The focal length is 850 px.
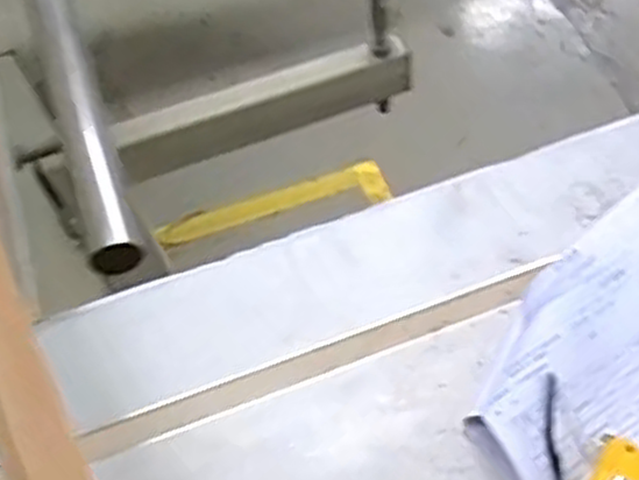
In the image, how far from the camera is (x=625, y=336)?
585 millimetres

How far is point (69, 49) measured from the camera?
0.86 m

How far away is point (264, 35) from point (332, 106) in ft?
3.80

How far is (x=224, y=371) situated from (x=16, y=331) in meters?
0.15

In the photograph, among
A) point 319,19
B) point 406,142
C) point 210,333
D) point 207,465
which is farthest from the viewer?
point 319,19

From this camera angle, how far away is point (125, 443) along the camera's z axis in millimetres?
589

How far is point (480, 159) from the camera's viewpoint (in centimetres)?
185.2

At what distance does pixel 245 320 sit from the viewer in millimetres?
634

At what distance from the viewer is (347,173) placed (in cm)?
175.0

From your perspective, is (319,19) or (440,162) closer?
(440,162)

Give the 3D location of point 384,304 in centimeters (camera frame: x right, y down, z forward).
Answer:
(4.8, 4.8, 62.8)

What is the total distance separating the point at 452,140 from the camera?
1.86 metres

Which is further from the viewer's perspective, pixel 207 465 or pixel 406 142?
pixel 406 142

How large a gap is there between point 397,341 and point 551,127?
1.34 metres

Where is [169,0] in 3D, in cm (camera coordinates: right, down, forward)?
(-35.7, -57.7, 213.4)

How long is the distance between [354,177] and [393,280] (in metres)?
1.13

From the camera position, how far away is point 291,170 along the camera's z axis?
187.0 cm

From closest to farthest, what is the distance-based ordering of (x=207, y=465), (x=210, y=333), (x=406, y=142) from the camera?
1. (x=207, y=465)
2. (x=210, y=333)
3. (x=406, y=142)

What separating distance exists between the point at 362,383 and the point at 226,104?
637mm

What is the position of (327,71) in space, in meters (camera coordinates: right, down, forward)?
(0.012, -0.224, 1.149)

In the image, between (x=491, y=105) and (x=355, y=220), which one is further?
(x=491, y=105)

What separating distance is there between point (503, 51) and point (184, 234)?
83.0 cm

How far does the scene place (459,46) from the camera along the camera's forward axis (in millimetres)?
1945
